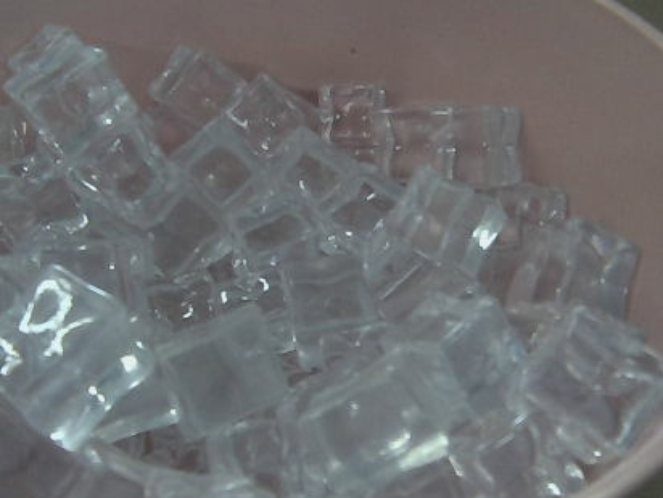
> How far does the camera sit from point x=433, y=149?
Options: 221 mm | 135 mm
221 mm
> Tell me how far into the scene point x=398, y=489 sits, measured from the camera.
Options: 32 mm | 127 mm | 64 mm
127 mm
> Which one is farther, camera-wise: point x=533, y=153 or point x=473, y=353?
Options: point x=533, y=153 | point x=473, y=353
point x=533, y=153
> depth from camera for point x=102, y=464
Options: 220 mm | 124 mm
124 mm
